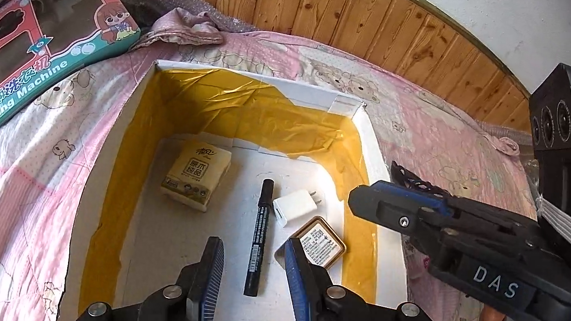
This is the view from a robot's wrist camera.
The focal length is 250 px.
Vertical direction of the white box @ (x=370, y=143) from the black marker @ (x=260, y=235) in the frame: up
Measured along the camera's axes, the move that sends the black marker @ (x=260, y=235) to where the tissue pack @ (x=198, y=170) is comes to 0.07 m to the left, 0.07 m up and 0.01 m forward.
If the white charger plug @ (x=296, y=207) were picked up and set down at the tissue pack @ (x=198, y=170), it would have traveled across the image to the left.
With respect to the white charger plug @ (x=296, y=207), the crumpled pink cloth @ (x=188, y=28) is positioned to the left in the frame.
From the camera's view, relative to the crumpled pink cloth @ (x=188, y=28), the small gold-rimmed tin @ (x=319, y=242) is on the right.
